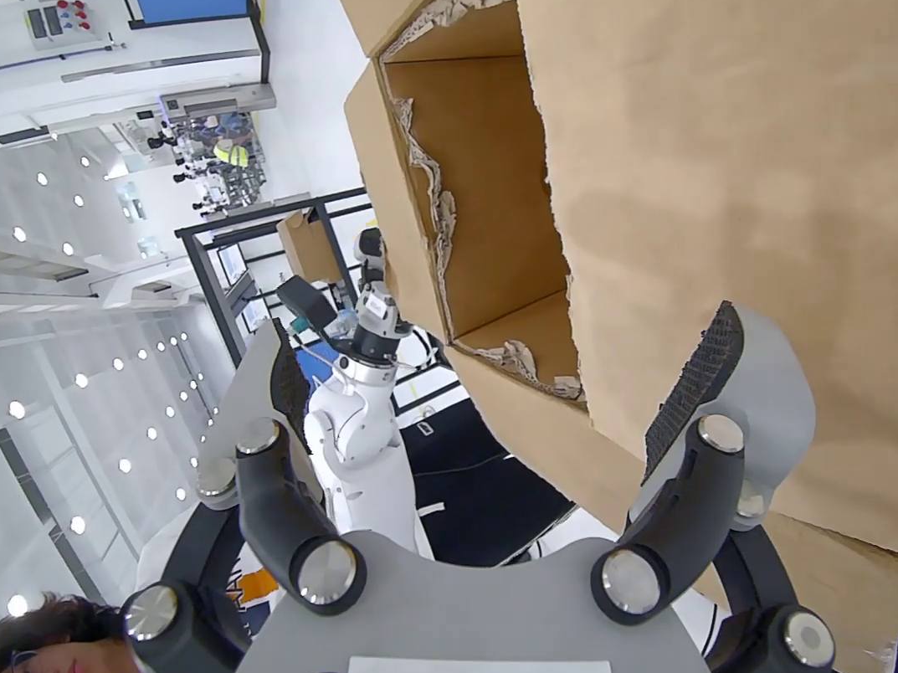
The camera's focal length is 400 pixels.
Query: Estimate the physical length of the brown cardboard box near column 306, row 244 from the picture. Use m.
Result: approx. 0.22 meters
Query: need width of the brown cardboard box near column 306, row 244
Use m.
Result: approx. 0.14 meters
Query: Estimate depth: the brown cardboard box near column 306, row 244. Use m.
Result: approx. 1.22 meters
